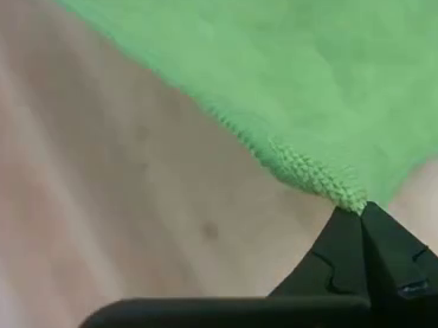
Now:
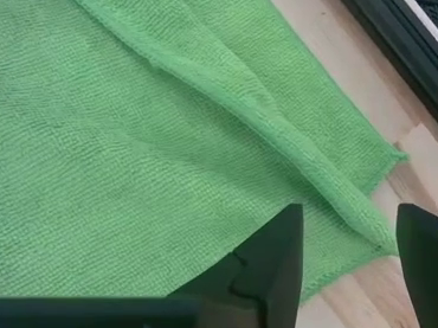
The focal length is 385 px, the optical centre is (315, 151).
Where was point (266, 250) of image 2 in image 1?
on the gripper
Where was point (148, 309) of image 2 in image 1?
on the gripper
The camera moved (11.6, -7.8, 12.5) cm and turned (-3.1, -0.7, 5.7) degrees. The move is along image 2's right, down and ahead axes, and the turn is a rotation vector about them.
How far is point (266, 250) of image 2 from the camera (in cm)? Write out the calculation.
Match in image 1: it moves with the camera, so can't triangulate
Estimated depth ≈ 7.4 cm
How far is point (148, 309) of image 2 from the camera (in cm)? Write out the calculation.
Match in image 1: it moves with the camera, so can't triangulate
Estimated depth ≈ 3.5 cm
